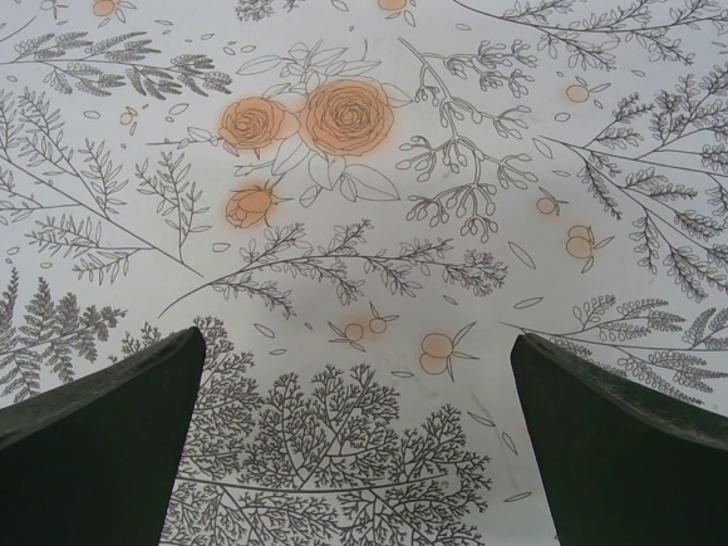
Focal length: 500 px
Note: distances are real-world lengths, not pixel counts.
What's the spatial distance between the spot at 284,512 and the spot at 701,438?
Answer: 13.1cm
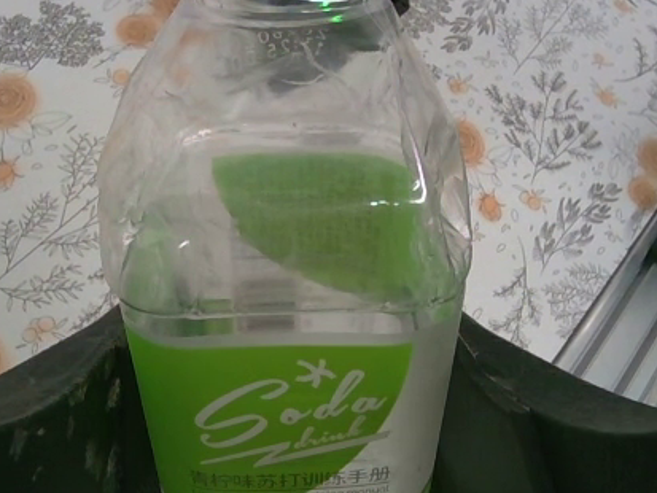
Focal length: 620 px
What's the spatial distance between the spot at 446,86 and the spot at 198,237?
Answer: 44.8cm
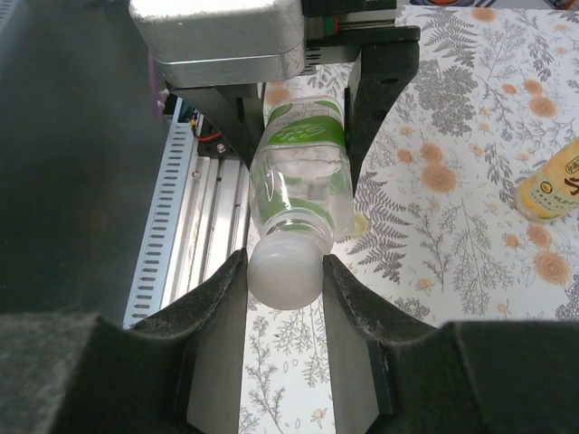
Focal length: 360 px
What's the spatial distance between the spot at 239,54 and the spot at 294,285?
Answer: 8.5cm
